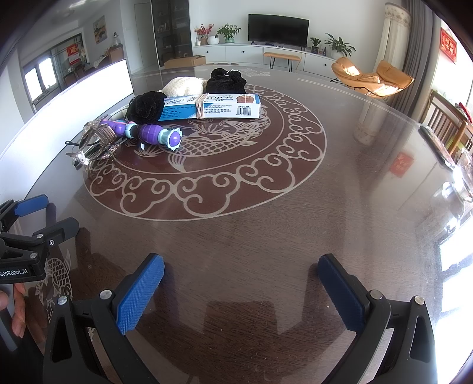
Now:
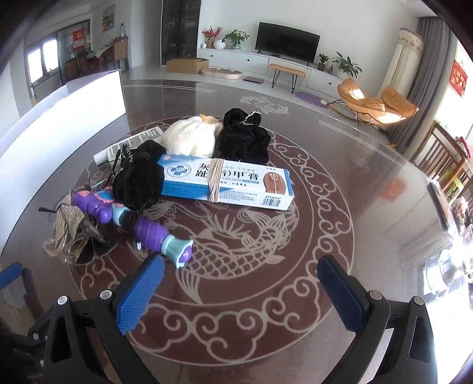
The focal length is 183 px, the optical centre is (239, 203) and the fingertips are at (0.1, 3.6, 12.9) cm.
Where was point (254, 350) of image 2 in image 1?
[228, 205]
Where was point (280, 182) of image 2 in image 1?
[249, 98]
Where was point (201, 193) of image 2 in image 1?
[191, 111]
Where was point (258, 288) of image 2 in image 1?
[233, 159]
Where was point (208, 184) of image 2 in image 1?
[195, 103]
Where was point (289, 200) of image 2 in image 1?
[258, 108]
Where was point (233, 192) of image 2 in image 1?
[214, 106]
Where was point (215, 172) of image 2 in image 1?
[201, 98]
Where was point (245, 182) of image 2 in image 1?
[222, 99]
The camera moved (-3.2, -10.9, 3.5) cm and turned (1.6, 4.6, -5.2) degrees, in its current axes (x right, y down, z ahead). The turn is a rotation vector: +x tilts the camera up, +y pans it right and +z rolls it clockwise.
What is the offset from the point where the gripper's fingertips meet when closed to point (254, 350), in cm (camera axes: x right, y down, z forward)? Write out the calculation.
Match in image 1: (228, 205)
Lens distortion: too large to triangulate
Depth by eye ≈ 10.6 cm
Right of the camera ≈ 1.2 cm
Down from the camera ≈ 11.4 cm
From the fingertips = (right, down, depth) - fingertips = (1.2, 11.4, 10.6) - (0.1, 3.6, 12.9) = (1.1, 7.8, -2.3) cm
Between the fingers? no
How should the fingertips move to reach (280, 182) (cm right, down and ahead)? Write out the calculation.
Match in image 1: (249, 98)
Lens distortion: too large to triangulate
Depth by eye ≈ 18.0 cm
Right of the camera = (x - centre x) * depth / focal length = (280 - 239) * 18.0 / 183 = 4.0 cm
Down from the camera = (y - centre y) * depth / focal length = (182 - 203) * 18.0 / 183 = -2.1 cm
From the fingertips = (right, down, depth) - fingertips = (4.0, -2.1, 18.0) - (0.1, 3.6, 12.9) = (3.9, -5.7, 5.1) cm
Between the fingers? no
